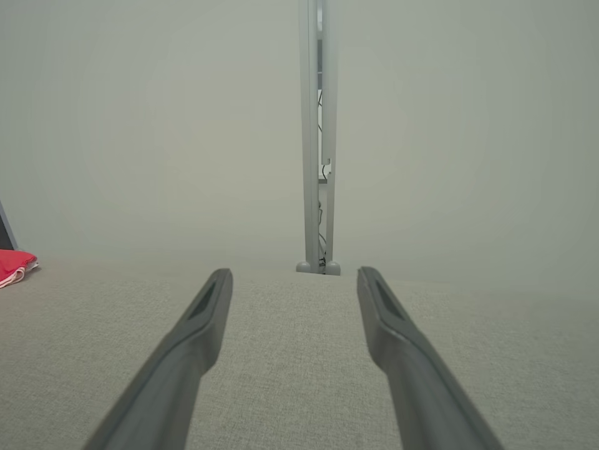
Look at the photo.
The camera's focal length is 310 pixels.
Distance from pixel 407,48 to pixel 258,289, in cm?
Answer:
Roughly 55.8 cm
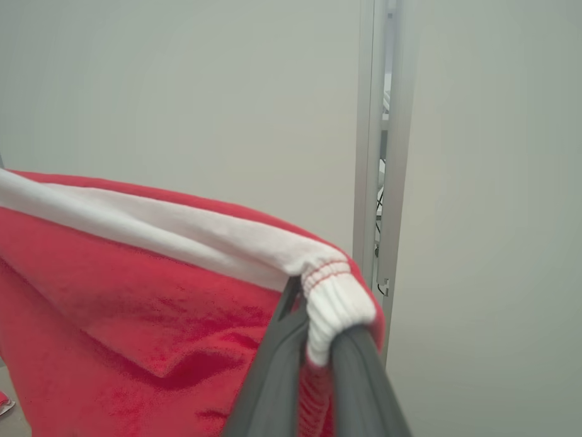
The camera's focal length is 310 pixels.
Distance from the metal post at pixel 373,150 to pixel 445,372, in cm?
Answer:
Roughly 41.1 cm
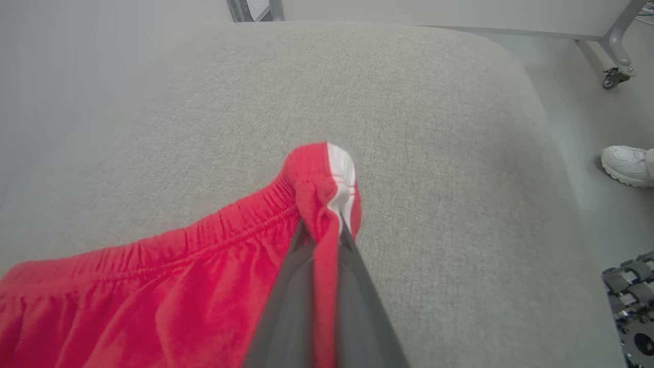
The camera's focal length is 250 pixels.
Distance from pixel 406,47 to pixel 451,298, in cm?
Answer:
Roughly 27.4 cm
